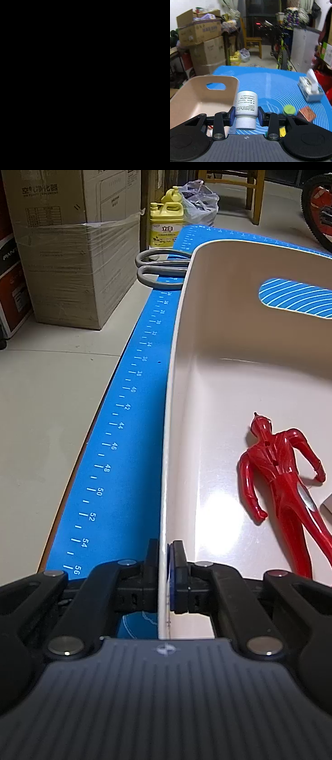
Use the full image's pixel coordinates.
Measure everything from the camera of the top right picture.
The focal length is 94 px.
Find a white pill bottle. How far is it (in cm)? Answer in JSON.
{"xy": [246, 106], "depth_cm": 12.1}
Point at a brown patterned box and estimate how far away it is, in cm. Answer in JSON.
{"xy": [307, 115], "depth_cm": 25.8}
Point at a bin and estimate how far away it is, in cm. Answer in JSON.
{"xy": [197, 97], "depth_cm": 35.4}
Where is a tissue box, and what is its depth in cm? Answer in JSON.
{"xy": [309, 89], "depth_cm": 34.4}
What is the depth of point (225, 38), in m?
1.113
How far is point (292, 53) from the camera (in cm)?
168.3
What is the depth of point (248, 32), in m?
2.452
